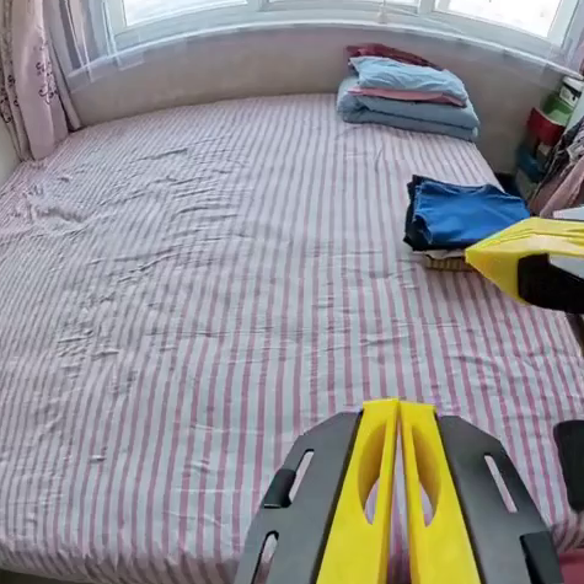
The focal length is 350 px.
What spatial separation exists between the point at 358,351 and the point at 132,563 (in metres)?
0.72

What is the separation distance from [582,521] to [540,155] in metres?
2.26

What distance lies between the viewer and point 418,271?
3.210 ft

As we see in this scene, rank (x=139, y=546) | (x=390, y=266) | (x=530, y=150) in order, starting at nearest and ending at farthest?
(x=139, y=546) → (x=390, y=266) → (x=530, y=150)

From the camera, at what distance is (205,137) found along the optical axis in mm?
1672

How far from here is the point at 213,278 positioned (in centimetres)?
102.9

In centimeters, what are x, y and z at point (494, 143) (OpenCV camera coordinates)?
(128.9, -113.3, 210.8)

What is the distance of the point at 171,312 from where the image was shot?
96.7cm

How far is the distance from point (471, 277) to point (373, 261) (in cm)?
29.5

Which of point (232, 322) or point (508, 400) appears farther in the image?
point (232, 322)

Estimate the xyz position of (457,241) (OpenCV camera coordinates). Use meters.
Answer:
(0.431, -0.156, 0.877)

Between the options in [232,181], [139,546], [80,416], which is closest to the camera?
[139,546]

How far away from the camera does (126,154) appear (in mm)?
1690

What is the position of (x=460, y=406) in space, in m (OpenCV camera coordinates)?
(0.376, 0.245, 0.684)

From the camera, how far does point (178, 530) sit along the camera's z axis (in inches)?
23.18

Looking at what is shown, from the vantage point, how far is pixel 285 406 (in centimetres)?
74.7

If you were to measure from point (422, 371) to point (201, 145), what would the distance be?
4.673 feet

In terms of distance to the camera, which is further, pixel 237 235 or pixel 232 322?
pixel 237 235

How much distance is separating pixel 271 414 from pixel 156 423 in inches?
10.91

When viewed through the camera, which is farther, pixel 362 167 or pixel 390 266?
pixel 362 167

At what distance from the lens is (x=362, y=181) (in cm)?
129.4

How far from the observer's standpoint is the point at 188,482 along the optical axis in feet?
2.15

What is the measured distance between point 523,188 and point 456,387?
205.7 centimetres
